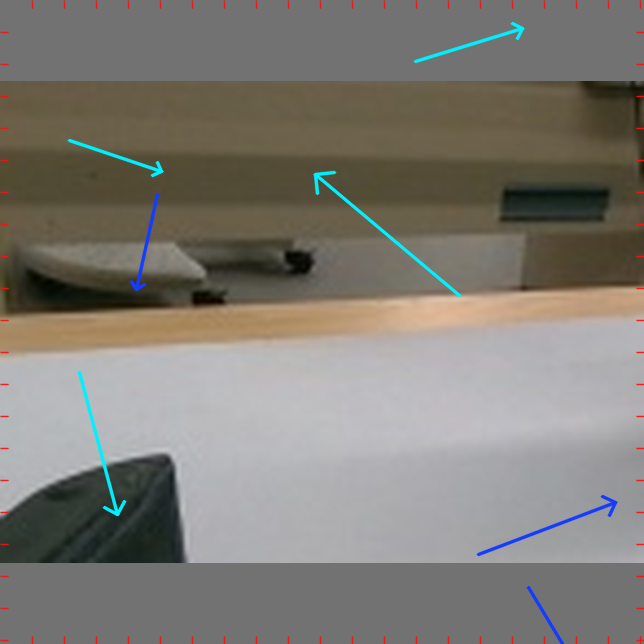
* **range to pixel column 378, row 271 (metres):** 2.33
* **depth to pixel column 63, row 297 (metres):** 2.06
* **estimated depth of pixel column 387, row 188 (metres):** 1.58
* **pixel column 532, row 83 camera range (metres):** 1.56
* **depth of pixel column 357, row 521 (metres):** 0.33
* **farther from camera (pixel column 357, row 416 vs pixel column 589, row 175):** pixel column 589, row 175
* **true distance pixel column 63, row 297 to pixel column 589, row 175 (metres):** 1.07
